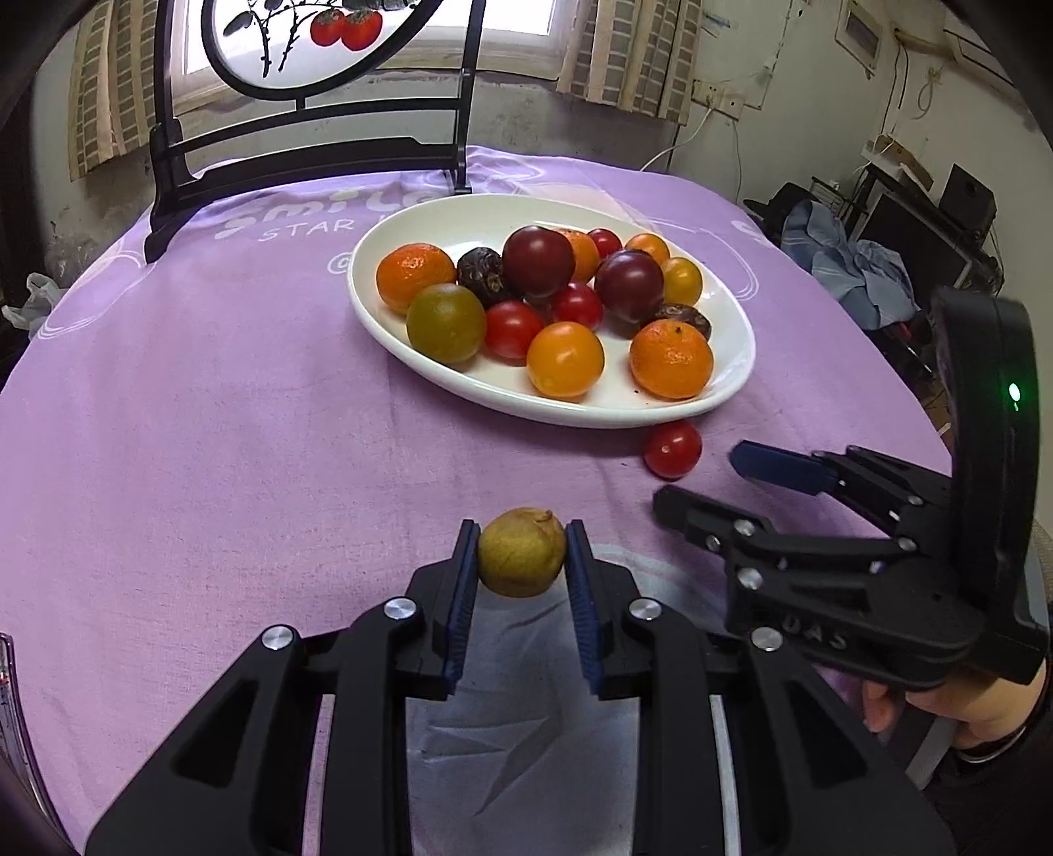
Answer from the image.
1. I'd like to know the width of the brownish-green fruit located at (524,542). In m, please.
0.024 m.
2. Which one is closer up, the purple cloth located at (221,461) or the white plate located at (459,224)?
The purple cloth.
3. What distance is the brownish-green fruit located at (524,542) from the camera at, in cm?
10.6 cm.
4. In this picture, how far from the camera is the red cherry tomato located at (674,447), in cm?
17.3 cm.
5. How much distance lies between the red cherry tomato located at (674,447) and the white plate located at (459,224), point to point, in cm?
23.3 cm.
